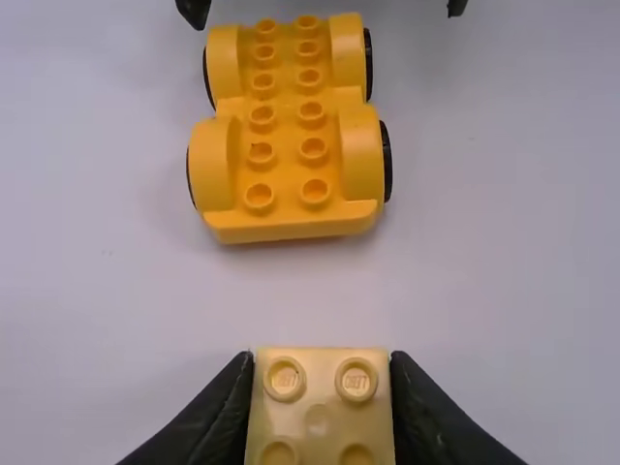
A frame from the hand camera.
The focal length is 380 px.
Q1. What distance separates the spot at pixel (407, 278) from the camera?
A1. ~0.118 meters

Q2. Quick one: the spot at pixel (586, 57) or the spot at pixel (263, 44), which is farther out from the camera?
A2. The spot at pixel (586, 57)

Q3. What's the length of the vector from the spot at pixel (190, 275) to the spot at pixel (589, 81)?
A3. ~0.174 meters

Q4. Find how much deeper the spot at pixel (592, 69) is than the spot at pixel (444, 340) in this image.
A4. ~0.049 meters

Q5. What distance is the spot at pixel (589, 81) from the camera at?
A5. ~0.154 meters

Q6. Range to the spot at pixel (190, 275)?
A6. ~0.123 meters

